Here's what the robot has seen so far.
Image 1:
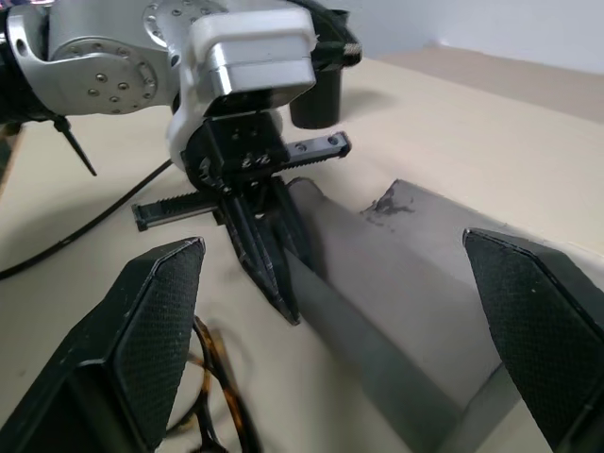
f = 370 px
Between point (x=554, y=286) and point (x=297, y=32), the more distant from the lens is point (x=297, y=32).
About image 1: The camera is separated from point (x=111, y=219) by 12.1 inches.
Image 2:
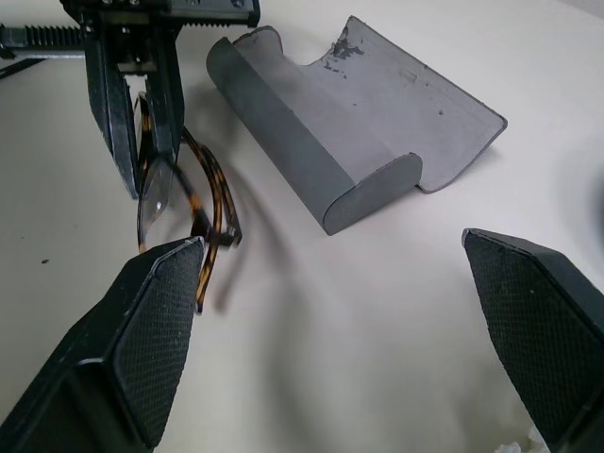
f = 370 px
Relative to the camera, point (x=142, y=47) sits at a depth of 6.4 inches.
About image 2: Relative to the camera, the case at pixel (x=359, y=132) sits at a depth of 9.2 inches.
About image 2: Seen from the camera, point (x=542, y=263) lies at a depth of 2.8 inches.
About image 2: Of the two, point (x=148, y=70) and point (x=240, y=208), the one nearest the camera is point (x=148, y=70).
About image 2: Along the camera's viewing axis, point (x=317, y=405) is 5.3 inches out.
